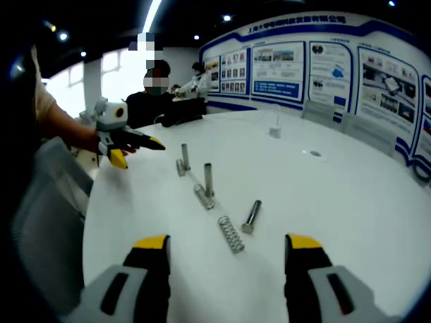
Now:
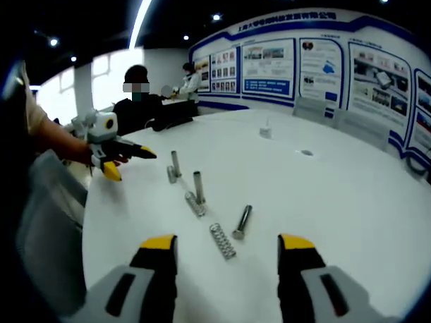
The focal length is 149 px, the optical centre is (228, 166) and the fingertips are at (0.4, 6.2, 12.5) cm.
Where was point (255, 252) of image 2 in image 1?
[264, 247]
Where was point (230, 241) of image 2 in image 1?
[239, 234]
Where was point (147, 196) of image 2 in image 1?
[154, 187]
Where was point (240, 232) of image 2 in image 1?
[250, 226]
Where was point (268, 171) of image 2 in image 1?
[277, 168]
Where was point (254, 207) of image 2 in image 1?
[263, 202]
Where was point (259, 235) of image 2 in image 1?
[268, 230]
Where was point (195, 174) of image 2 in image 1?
[205, 166]
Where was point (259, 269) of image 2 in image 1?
[267, 263]
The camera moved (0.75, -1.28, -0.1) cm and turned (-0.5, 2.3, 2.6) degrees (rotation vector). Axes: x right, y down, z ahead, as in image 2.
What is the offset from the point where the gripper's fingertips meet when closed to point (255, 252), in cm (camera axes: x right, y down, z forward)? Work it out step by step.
Same point in image 1: (264, 247)
Lens distortion: too large to triangulate
Depth by eye ≈ 16.3 cm
Right of the camera ≈ 3.5 cm
Down from the camera ≈ 10.9 cm
From the fingertips = (right, down, depth) - fingertips = (3.5, 10.9, 16.3) - (0.4, 6.2, 12.5) = (3.1, 4.7, 3.8) cm
Between the fingers? no
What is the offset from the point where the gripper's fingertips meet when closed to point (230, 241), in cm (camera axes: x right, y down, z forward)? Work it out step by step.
Same point in image 1: (239, 234)
Lens distortion: small
With the camera's turn undone = (239, 234) rotated by (0.5, -2.3, -2.6) degrees = (236, 232)
Parallax in y = 232 - 241 = -9 px, too small to triangulate
Depth by eye ≈ 18.1 cm
Right of the camera ≈ 0.3 cm
Down from the camera ≈ 10.0 cm
From the fingertips = (right, down, depth) - fingertips = (0.3, 10.0, 18.1) - (0.4, 6.2, 12.5) = (-0.1, 3.8, 5.6) cm
Between the fingers? no
